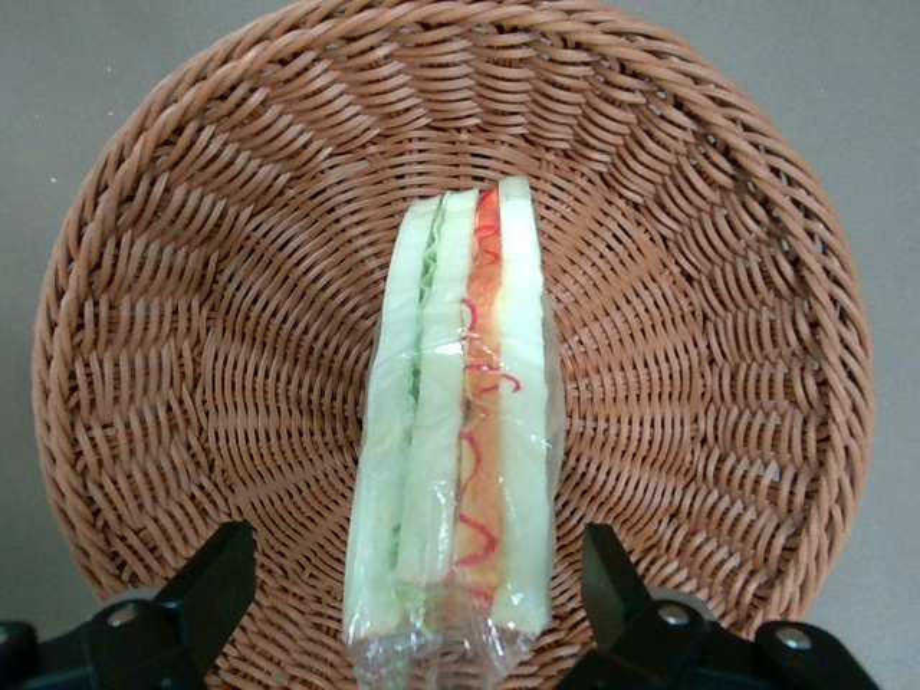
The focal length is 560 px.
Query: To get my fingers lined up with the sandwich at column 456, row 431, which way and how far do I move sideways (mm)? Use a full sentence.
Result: Lining my fingers up with the sandwich at column 456, row 431 takes a sideways move of 10 mm to the right.
